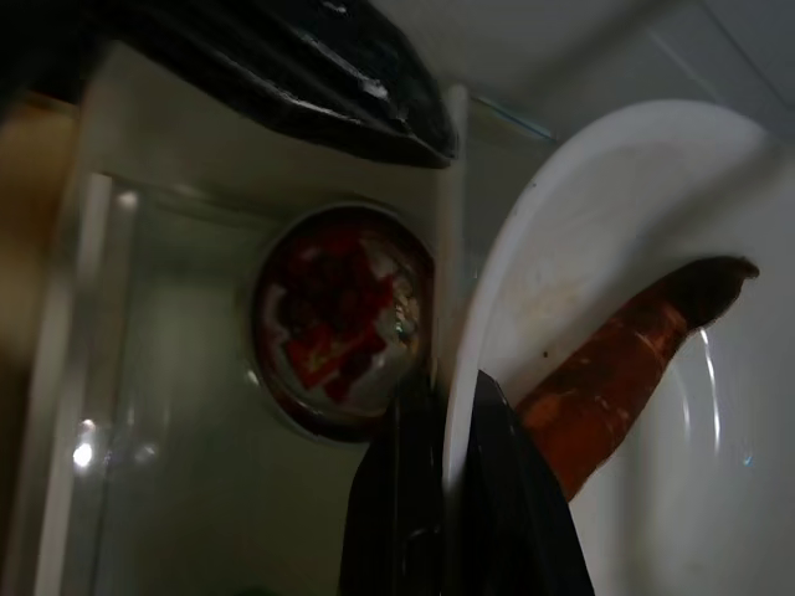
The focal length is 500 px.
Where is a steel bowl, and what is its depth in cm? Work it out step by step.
Pixel: (338, 317)
Edges: (278, 403), (402, 225)
Apparent span = √((402 − 278)² + (403 − 225)²) = 217 px
True span ≈ 16.4 cm
Depth = focal length × true span / apparent span = 500 × 16.4 / 217 = 37.8 cm
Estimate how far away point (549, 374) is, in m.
0.131
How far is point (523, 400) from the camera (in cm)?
12.2
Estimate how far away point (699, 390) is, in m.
0.173
